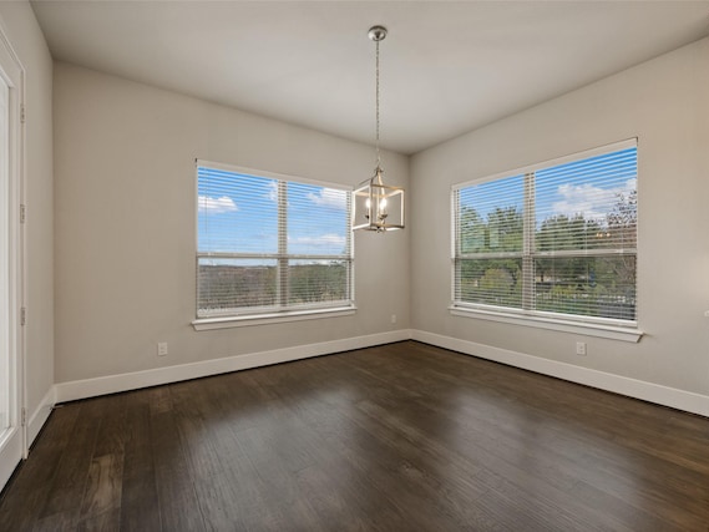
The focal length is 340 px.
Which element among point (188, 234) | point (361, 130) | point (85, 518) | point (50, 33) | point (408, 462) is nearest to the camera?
point (85, 518)

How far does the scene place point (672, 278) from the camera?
115 inches

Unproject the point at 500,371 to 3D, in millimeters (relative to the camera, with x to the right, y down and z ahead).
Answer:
(1693, 1229, 3895)

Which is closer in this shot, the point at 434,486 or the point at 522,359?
the point at 434,486

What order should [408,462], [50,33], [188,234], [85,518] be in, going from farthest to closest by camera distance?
[188,234] > [50,33] > [408,462] > [85,518]

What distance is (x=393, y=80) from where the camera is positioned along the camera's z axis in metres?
3.37

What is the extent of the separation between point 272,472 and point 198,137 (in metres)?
3.39

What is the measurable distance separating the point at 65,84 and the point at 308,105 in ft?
7.40

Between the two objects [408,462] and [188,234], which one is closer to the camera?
[408,462]

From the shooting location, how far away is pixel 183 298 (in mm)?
3659

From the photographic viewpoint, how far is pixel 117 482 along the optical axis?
1964 mm

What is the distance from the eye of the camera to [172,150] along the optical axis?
360cm

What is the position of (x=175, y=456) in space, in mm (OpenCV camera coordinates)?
(-1176, 1252, 2227)

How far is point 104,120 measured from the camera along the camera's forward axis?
128 inches

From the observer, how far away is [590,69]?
10.4 ft

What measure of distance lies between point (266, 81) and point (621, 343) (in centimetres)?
433

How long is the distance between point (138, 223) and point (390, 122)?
3146 millimetres

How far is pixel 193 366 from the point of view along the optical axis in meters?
3.69

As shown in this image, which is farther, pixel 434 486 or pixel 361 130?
pixel 361 130

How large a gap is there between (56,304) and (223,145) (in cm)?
226

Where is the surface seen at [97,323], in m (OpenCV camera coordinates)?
(-2.42, 0.54, 3.21)

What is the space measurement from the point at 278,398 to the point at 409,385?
4.32ft

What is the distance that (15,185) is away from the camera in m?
2.20
